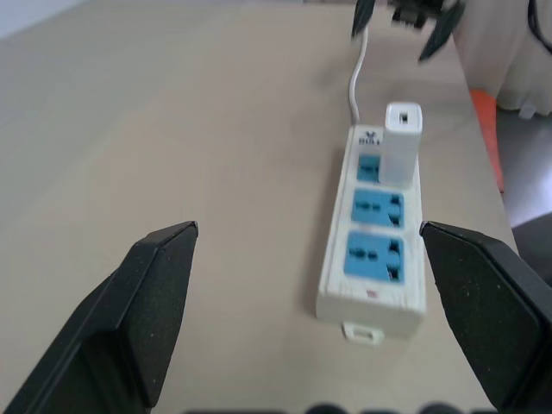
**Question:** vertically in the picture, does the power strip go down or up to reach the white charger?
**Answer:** Up

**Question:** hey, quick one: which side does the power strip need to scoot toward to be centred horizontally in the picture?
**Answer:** Left

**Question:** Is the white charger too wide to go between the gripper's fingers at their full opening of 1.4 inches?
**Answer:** Nope

